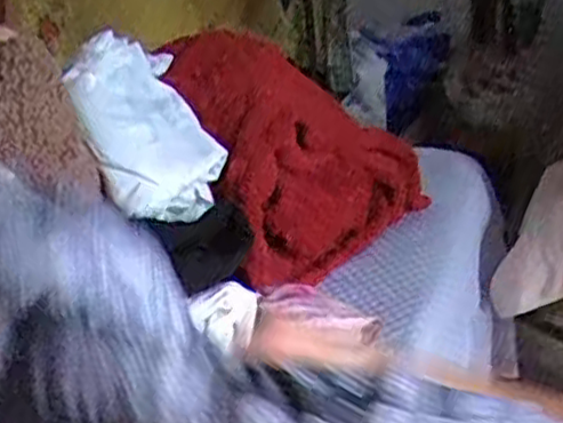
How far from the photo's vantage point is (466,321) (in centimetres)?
129.3

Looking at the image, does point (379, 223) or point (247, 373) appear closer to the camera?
point (247, 373)

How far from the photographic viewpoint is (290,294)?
0.851 metres

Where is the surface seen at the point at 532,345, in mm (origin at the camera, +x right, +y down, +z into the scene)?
(407, 218, 1319)

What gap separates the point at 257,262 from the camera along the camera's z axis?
2.932ft

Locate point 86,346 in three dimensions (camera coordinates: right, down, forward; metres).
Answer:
(-0.070, 0.049, 0.286)

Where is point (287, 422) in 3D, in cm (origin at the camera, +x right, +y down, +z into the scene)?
(0.2, 6.5, 24.8)

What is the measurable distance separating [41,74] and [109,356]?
0.519 meters

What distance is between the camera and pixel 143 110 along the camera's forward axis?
90.1 centimetres

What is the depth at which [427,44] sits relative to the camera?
1436 mm

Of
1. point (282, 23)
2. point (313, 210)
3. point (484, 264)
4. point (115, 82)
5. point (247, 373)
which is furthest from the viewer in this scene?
point (282, 23)

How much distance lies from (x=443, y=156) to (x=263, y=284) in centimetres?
39.2

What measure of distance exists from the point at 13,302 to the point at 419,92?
141.5 cm

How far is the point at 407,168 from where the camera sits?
111.2 cm

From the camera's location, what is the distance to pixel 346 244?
1115 millimetres

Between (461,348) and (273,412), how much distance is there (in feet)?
3.734

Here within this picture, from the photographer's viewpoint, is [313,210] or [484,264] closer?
[313,210]

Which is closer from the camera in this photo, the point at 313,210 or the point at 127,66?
the point at 127,66

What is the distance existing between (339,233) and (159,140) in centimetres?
31.1

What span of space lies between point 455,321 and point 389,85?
0.601m

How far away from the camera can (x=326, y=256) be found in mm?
1011

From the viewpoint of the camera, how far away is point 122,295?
0.313 metres

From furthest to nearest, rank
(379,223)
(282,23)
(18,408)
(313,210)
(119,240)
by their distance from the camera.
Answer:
(282,23) → (379,223) → (313,210) → (119,240) → (18,408)
